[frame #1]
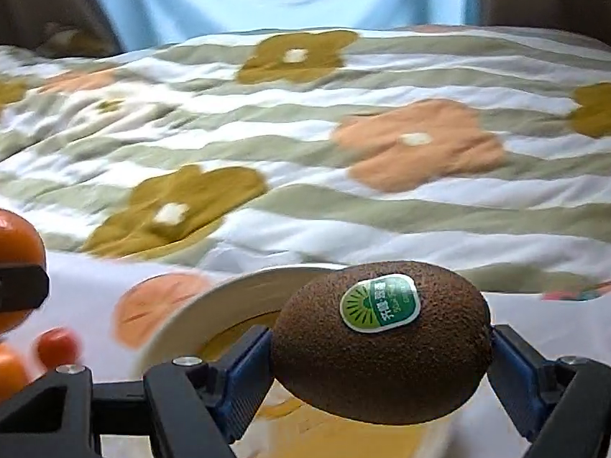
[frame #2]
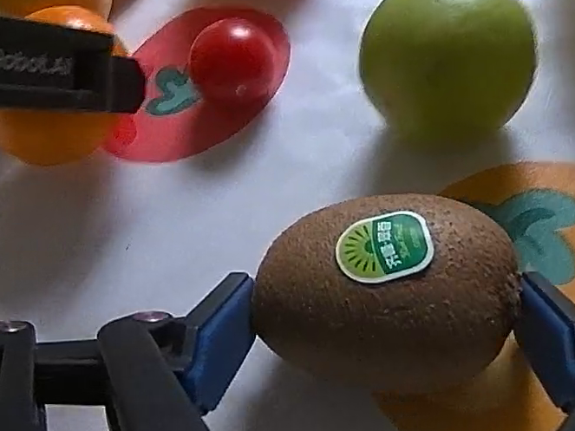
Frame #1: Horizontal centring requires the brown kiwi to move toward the left.
